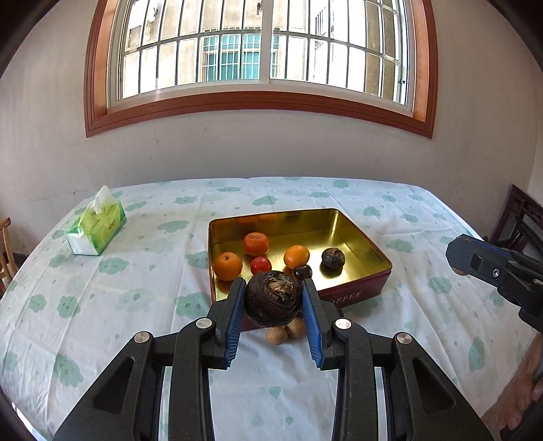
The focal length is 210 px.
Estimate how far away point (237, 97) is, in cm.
59.6
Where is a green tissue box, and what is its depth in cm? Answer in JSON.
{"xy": [97, 227], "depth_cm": 30.4}
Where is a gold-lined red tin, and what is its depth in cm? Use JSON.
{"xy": [373, 246], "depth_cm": 29.1}
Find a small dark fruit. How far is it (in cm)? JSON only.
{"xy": [302, 272], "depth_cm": 28.2}
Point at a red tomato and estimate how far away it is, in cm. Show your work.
Pixel: (260, 265)
Endpoints: (249, 268), (269, 261)
Apparent span = √((269 − 249)² + (268 − 261)²) = 21 px
Actual span ≈ 2.9 cm
Depth = focal length × actual span / apparent span = 210 × 2.9 / 21 = 29.0 cm
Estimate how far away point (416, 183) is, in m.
0.832
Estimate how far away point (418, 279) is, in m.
0.289
